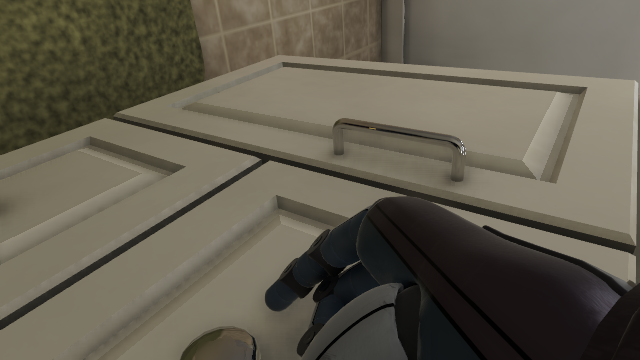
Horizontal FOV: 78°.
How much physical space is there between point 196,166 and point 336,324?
28.2cm

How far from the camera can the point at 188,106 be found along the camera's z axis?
19.56 inches

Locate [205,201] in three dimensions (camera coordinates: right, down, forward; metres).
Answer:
(-0.083, 0.015, 0.285)

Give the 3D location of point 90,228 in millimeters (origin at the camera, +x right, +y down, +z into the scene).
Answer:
(-155, 33, 266)

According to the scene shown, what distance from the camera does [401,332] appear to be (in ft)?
0.239

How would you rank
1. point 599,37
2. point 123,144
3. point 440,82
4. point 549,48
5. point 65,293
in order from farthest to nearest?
point 549,48
point 599,37
point 440,82
point 123,144
point 65,293

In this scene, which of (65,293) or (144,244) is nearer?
(65,293)

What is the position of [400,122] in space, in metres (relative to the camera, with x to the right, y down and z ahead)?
(0.078, -0.056, 0.385)

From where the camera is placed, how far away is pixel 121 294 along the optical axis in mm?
209

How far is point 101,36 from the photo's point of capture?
603 mm

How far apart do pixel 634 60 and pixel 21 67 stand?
1.316 metres

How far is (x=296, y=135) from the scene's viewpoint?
37.8 cm

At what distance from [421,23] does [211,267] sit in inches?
49.31

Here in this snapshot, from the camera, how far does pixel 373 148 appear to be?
0.339m

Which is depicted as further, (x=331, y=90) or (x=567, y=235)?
(x=331, y=90)

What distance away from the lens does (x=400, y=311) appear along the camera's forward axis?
0.245 ft

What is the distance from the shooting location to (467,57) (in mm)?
1249

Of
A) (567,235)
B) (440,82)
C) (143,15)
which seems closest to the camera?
(567,235)

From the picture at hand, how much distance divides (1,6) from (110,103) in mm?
181

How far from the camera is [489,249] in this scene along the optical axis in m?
0.072

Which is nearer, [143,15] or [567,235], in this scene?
[567,235]

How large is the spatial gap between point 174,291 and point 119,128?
0.934 ft

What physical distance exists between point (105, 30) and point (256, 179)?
46.8cm
